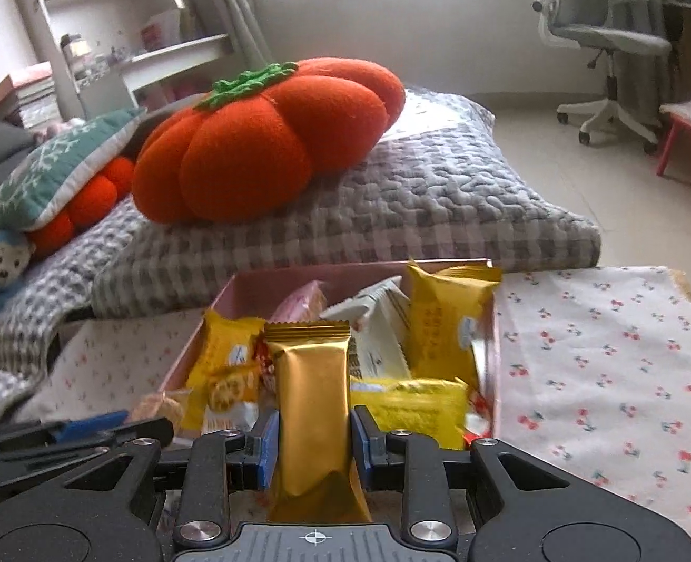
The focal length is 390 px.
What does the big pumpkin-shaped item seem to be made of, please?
Soft plush fabric
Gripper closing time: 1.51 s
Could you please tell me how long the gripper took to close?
1.51 s
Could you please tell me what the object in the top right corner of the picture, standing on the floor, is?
A wheeled office chair
Depth reading at the orange pumpkin cushion near (x=263, y=143) in m?
0.360 m
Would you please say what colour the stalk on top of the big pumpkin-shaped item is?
The stalk is green.
distance camera the gold foil bar near (x=313, y=389)
(Unit: m)
0.131 m
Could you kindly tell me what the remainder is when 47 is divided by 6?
5
